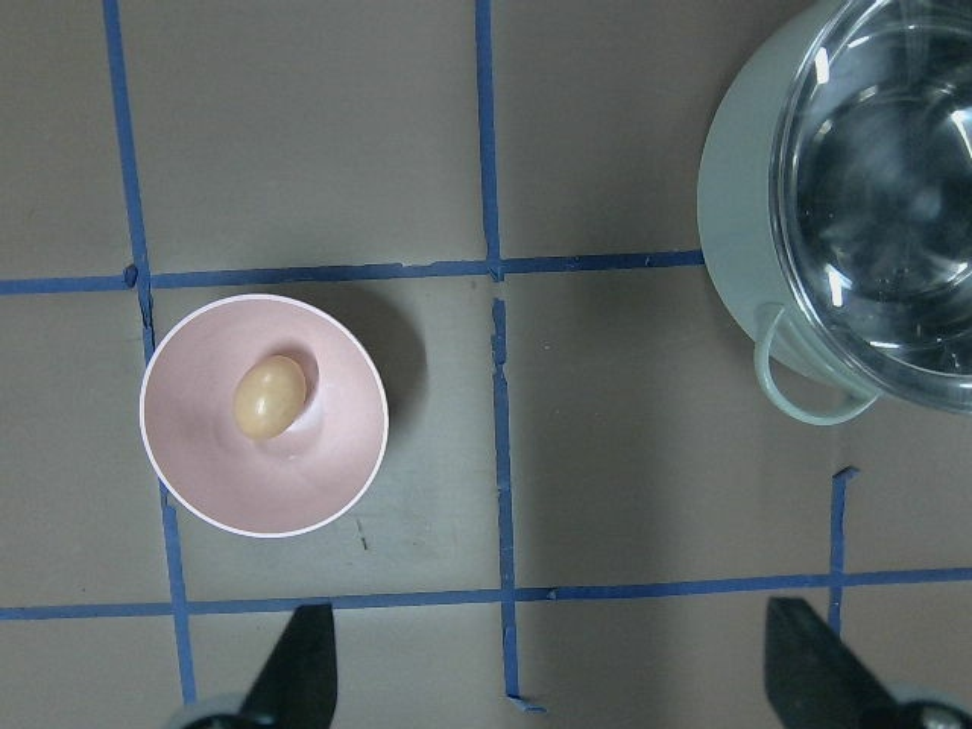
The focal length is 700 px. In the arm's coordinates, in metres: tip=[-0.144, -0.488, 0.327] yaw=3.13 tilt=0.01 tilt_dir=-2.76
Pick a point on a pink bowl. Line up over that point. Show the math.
Pink bowl: at (284, 485)
Where the gripper would land: (505, 398)
Offset right in the image ≈ -0.149 m
Offset up in the image ≈ -0.052 m
Image right, in the arm's axes = (cos(yaw), sin(yaw)) = (cos(3.13), sin(3.13)) = (-1.000, 0.012)
Image up, in the arm's axes = (-sin(yaw), cos(yaw)) = (-0.012, -1.000)
Move = offset right * image right + offset up * image up = -0.149 * (-1.000, 0.012) + (-0.052) * (-0.012, -1.000) = (0.150, 0.050) m
Goal = tip + move = (-0.144, -0.488) + (0.150, 0.050) = (0.006, -0.438) m
Distance to move = sqrt(0.150^2 + 0.050^2) = 0.158 m
Lined up to begin with (within 0.02 m)? 0.158 >= 0.02, so no
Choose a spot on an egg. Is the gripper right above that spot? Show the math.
Egg: at (271, 391)
Where the gripper would land: (505, 398)
Offset right in the image ≈ -0.150 m
Offset up in the image ≈ 0.014 m
Image right, in the arm's axes = (cos(yaw), sin(yaw)) = (cos(3.13), sin(3.13)) = (-1.000, 0.012)
Image up, in the arm's axes = (-sin(yaw), cos(yaw)) = (-0.012, -1.000)
Move = offset right * image right + offset up * image up = -0.150 * (-1.000, 0.012) + 0.014 * (-0.012, -1.000) = (0.150, -0.016) m
Goal = tip + move = (-0.144, -0.488) + (0.150, -0.016) = (0.006, -0.504) m
Distance to move = sqrt(0.150^2 + (-0.016)^2) = 0.151 m
Lined up (within 0.02 m)? 0.151 >= 0.02, so no
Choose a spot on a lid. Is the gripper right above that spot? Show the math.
Lid: at (872, 148)
Where the gripper would land: (505, 398)
Offset right in the image ≈ 0.222 m
Offset up in the image ≈ 0.157 m
Image right, in the arm's axes = (cos(yaw), sin(yaw)) = (cos(3.13), sin(3.13)) = (-1.000, 0.012)
Image up, in the arm's axes = (-sin(yaw), cos(yaw)) = (-0.012, -1.000)
Move = offset right * image right + offset up * image up = 0.222 * (-1.000, 0.012) + 0.157 * (-0.012, -1.000) = (-0.224, -0.154) m
Goal = tip + move = (-0.144, -0.488) + (-0.224, -0.154) = (-0.368, -0.642) m
Distance to move = sqrt((-0.224)^2 + (-0.154)^2) = 0.272 m
Lined up (within 0.02 m)? 0.272 >= 0.02, so no
